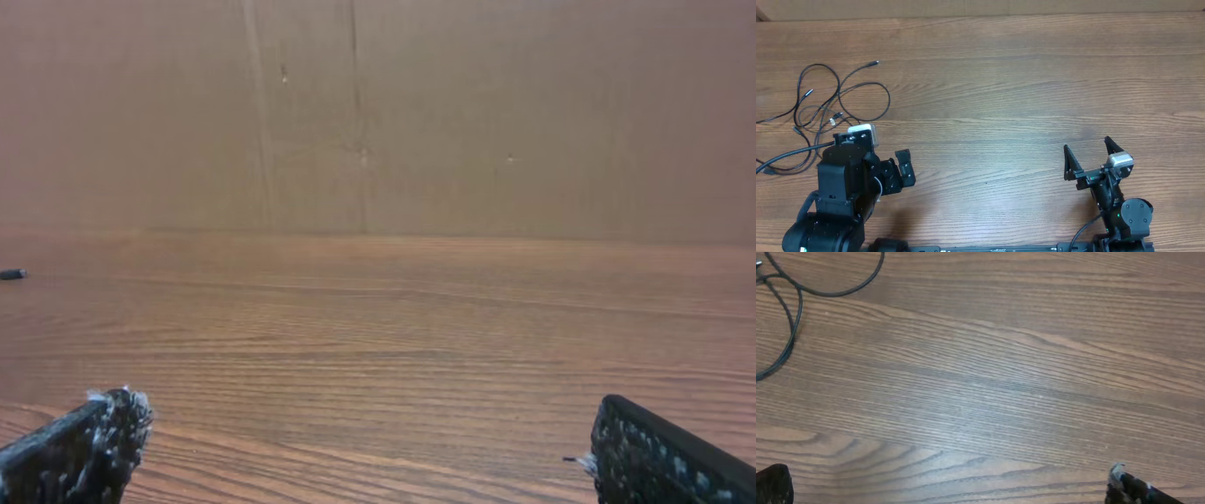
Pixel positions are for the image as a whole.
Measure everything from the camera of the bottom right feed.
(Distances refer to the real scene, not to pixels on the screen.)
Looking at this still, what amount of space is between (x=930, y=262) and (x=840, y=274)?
0.11 meters

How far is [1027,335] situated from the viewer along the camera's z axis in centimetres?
41.5

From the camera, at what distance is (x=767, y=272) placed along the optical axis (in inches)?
14.26

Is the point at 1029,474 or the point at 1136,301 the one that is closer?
the point at 1029,474

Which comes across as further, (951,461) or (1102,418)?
(1102,418)

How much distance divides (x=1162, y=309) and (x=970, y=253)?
0.922 feet

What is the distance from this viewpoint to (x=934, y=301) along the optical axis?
39.9 cm

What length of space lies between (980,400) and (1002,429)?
0.138ft

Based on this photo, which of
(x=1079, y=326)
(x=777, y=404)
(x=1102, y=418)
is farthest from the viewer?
(x=1079, y=326)

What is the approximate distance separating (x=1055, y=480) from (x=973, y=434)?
10.6 cm

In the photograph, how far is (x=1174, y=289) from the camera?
1.596 ft

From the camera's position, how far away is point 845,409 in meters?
0.34

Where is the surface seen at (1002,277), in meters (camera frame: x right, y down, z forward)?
(0.029, -0.134, 0.430)

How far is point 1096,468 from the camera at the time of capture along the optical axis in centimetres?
38.8

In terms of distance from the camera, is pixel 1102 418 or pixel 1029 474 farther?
pixel 1102 418

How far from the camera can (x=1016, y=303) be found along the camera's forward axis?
1.391 ft

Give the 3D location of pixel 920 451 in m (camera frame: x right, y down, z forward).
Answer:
(-0.066, 0.081, 0.349)

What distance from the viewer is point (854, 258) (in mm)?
390

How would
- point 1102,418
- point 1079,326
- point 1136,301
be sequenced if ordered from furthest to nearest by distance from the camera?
point 1136,301 → point 1079,326 → point 1102,418

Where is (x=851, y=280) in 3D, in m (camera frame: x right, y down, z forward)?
(-0.160, -0.120, 0.382)

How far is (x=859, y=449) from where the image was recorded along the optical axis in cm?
33.5

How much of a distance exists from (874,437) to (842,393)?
0.06 m

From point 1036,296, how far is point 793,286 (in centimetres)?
30.4
